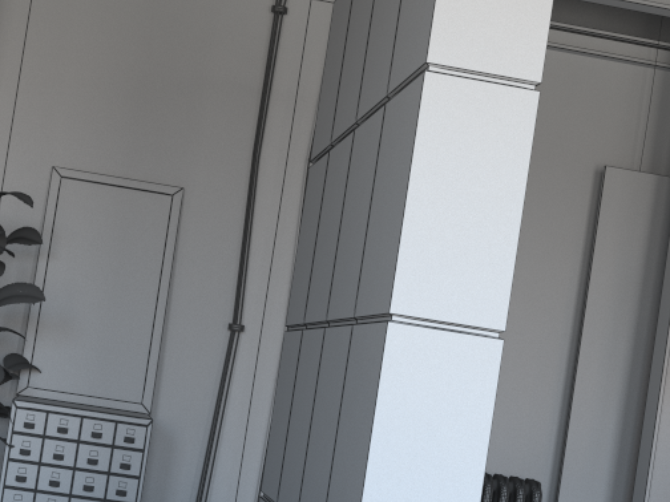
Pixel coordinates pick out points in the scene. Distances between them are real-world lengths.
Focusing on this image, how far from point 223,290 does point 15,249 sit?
4.31 ft

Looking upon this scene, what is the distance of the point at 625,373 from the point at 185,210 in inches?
117

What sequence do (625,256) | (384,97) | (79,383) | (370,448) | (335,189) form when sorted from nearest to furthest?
(370,448), (384,97), (335,189), (79,383), (625,256)

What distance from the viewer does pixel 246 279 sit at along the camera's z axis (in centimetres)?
738

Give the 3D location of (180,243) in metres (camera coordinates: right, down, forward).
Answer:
(-0.96, -0.05, 7.32)

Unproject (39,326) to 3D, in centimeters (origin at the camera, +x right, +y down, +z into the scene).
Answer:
(-179, 45, 699)

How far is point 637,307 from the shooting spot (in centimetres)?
771

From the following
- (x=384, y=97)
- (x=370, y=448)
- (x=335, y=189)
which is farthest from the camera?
(x=335, y=189)

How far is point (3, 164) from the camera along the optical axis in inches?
281

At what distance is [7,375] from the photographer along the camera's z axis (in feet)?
21.6

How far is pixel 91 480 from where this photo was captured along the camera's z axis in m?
6.43

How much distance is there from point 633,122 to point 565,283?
45.1 inches

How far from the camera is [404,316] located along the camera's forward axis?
12.6 ft

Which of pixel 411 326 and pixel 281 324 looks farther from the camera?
pixel 281 324

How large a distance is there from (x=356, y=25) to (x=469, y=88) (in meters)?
1.43

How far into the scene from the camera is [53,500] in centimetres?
638

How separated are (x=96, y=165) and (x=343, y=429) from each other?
3.62m

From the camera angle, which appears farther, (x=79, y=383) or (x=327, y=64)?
(x=79, y=383)

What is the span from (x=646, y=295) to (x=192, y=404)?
2.96 metres

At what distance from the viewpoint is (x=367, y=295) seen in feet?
13.7

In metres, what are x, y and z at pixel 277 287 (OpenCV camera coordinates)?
(-0.36, 0.23, 7.42)

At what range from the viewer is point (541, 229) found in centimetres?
780
